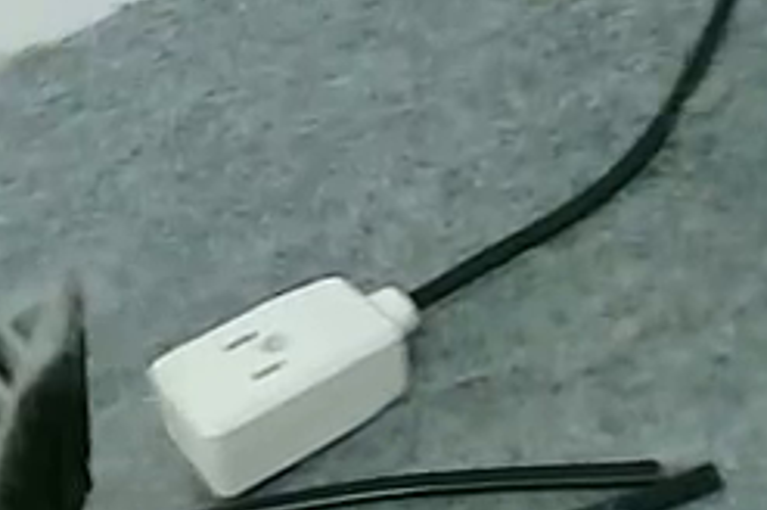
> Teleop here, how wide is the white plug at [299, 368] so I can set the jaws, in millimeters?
The white plug at [299, 368] is roughly 33 millimeters across.
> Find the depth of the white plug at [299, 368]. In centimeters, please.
The distance between the lens and the white plug at [299, 368] is 29.0 centimeters.
